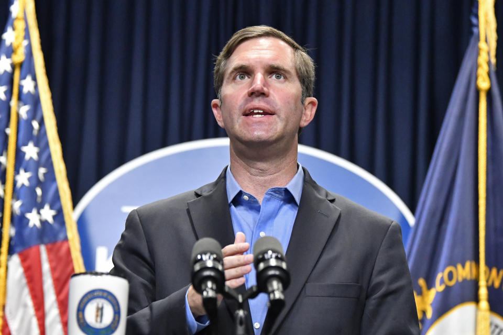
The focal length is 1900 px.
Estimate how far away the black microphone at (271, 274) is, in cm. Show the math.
Edge pixels: (267, 235), (275, 312)
Physical size across the line of sight ~ 9.7 cm
Apparent size = sqrt((275 - 267)**2 + (312 - 235)**2) = 77 px
Distance from the camera = focal length * physical size / apparent size = 1900 * 9.7 / 77 = 239.4 cm
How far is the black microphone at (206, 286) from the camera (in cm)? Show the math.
Edge pixels: (213, 238), (213, 333)
Physical size across the line of sight ~ 11.9 cm
Apparent size = 333 - 238 = 95 px
Distance from the camera = focal length * physical size / apparent size = 1900 * 11.9 / 95 = 238.0 cm
